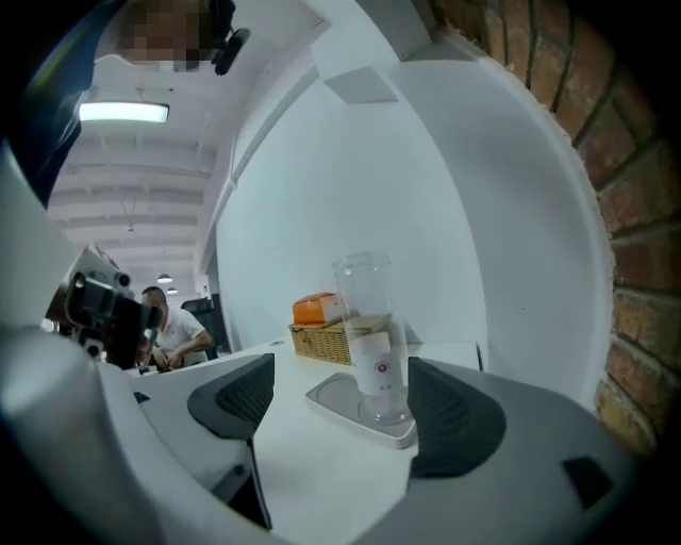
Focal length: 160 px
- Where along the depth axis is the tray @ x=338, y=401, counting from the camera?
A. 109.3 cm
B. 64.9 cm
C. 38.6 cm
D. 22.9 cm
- D
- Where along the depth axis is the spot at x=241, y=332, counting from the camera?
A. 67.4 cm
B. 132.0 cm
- B
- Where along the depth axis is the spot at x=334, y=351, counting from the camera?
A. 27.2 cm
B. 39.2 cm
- B
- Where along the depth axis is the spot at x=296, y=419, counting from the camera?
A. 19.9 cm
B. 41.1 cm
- A
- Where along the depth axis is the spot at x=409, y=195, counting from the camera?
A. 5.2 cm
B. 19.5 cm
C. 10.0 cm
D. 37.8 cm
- D
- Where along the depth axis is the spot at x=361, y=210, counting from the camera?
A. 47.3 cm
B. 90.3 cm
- A
